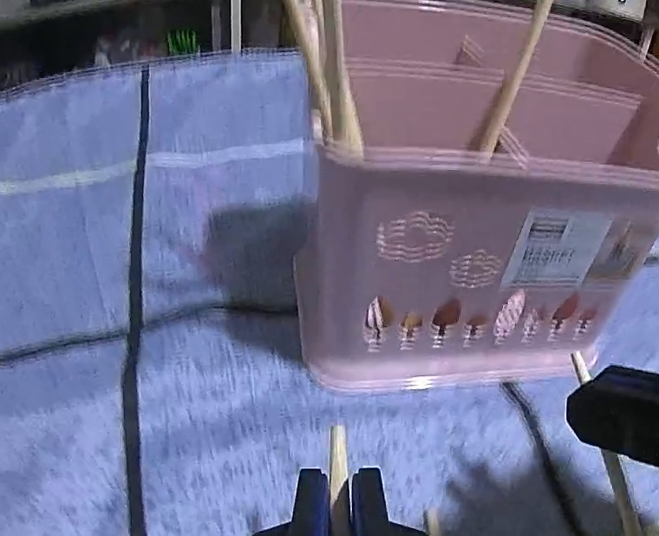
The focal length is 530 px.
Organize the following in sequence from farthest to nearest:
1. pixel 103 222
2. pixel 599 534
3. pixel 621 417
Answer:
pixel 103 222 → pixel 599 534 → pixel 621 417

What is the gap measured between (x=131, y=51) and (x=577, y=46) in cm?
104.6

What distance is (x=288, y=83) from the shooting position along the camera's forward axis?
0.446 meters

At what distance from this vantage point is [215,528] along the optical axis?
16.9cm

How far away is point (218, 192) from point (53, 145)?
0.522 ft

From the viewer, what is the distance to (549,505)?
0.182 metres

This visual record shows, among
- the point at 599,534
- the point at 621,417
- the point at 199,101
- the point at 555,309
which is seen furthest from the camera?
the point at 199,101

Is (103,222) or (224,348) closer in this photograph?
(224,348)

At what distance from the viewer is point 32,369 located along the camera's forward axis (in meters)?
0.214

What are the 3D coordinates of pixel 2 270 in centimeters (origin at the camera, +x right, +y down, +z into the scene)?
(-18.6, -0.5, 26.4)

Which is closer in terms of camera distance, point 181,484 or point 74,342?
point 181,484

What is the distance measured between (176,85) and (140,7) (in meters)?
0.752

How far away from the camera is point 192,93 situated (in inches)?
16.86

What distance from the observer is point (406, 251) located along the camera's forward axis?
181 mm

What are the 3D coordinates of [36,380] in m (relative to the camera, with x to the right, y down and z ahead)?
(-0.131, 0.046, 0.209)

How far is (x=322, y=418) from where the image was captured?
0.679 ft

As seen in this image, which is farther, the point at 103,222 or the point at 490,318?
the point at 103,222

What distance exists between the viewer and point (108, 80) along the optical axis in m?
0.436

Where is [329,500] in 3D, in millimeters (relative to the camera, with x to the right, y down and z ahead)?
(0, 51, 109)

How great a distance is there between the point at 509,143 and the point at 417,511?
145mm

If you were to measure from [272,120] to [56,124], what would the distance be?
0.179 meters

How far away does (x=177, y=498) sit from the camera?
0.175 meters

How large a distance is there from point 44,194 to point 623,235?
33.3cm
